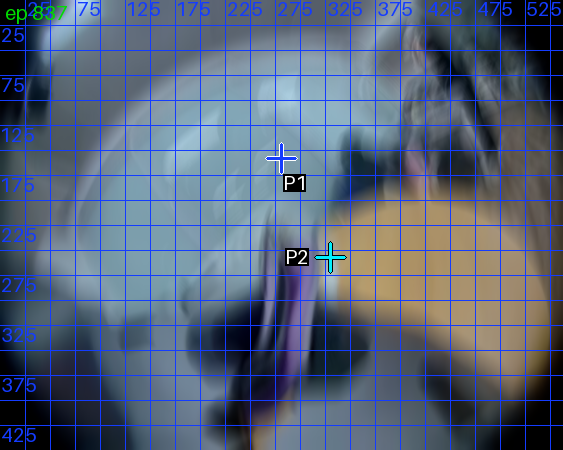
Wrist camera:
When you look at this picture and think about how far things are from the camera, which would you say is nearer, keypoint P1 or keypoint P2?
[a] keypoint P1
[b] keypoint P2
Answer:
b
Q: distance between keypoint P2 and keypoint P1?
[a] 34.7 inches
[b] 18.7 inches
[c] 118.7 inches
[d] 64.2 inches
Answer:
a
